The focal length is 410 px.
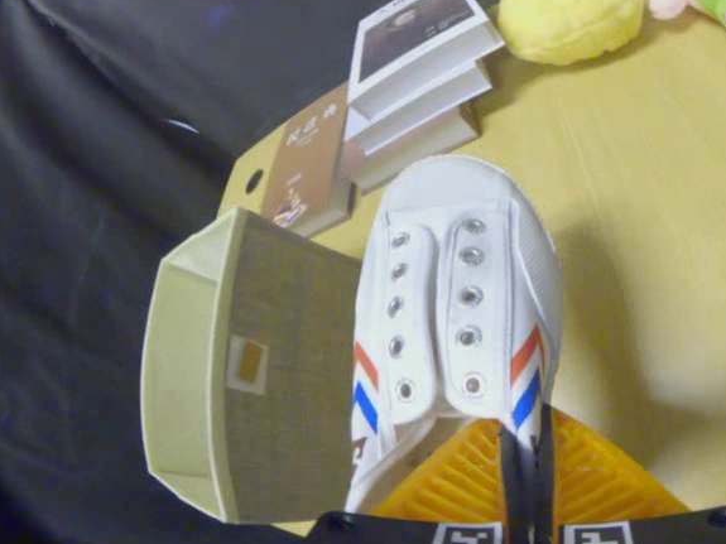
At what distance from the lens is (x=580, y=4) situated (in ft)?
0.916

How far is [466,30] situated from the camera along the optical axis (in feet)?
1.081

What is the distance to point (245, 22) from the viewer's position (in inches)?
29.42

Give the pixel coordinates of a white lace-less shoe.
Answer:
(453, 289)

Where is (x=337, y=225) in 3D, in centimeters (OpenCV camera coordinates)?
(-3.4, -6.6, 52.5)

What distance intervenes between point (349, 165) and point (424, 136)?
10.7cm

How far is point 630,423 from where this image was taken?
8.64 inches

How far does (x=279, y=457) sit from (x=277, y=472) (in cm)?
1.4

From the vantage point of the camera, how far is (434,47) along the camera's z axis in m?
0.350

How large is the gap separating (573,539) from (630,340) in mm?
231

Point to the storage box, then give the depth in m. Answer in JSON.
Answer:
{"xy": [270, 378], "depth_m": 0.294}

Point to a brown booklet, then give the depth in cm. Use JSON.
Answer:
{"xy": [308, 162], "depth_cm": 57.5}

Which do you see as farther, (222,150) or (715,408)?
(222,150)

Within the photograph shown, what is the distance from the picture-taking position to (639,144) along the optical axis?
10.95 inches

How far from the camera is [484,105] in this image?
1.406 ft

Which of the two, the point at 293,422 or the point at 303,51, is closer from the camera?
the point at 293,422

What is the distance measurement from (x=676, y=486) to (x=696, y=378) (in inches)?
3.54

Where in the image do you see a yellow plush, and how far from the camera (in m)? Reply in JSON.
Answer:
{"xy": [571, 9], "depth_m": 0.287}

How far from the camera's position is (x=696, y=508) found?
162 mm

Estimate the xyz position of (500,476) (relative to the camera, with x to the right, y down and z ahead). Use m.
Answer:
(0.032, 0.066, 0.099)

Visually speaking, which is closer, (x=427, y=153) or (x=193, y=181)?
(x=427, y=153)
